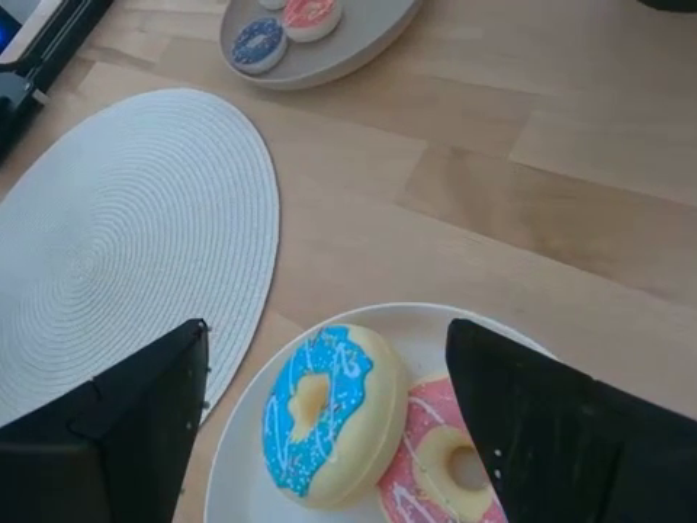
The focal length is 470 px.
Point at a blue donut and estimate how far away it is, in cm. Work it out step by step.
Location: (330, 355)
Opposite edges: (269, 472), (351, 339)
Size in the image = sqrt((351 - 269)**2 + (472 - 339)**2) = 156 px
Actual size ~ 7.2 cm
Distance from the camera = focal length * actual size / size in the image = 470 * 7.2 / 156 = 21.7 cm
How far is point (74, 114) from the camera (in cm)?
51.4
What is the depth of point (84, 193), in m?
0.440
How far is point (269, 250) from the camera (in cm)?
31.7
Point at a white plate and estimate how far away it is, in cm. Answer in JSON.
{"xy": [246, 500], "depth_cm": 24.9}
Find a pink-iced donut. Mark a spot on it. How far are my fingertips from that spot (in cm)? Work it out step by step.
Where the fingertips would meet: at (341, 341), depth ~ 10.9 cm
Pink-iced donut: at (314, 23), depth ~ 36.4 cm
Forward = object depth - fingertip depth = 36.4 - 10.9 = 25.5 cm
Right of the fingertips ~ 0.4 cm
Down from the fingertips ~ -20.4 cm
Distance = sqrt(forward**2 + right**2 + down**2) = sqrt(25.5**2 + 0.4**2 + (-20.4)**2) = 32.7 cm
